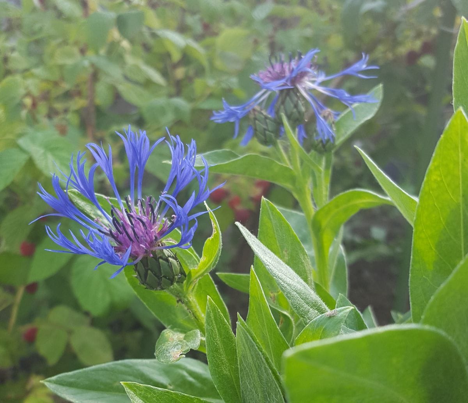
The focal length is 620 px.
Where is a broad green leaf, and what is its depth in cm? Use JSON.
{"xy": [287, 280], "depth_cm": 19.6}
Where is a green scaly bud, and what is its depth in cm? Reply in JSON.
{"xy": [160, 270], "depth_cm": 22.1}
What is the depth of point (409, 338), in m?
0.154
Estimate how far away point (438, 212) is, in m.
0.187
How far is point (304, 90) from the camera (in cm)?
31.6
